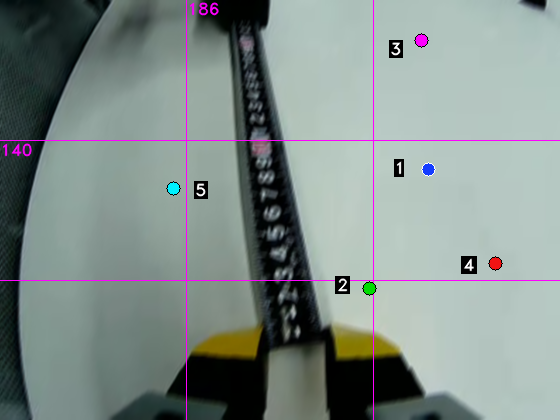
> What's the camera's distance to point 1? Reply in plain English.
Its depth is about 15.7 cm.
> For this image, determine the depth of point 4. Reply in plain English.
Close to 13.3 cm.
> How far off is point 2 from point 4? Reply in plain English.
Best guess: 7.7 cm.
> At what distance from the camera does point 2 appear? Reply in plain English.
Roughly 13.5 cm from the viewpoint.
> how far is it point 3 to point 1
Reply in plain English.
About 13.5 cm, straight-line.
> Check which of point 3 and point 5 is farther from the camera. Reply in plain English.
It's point 3.
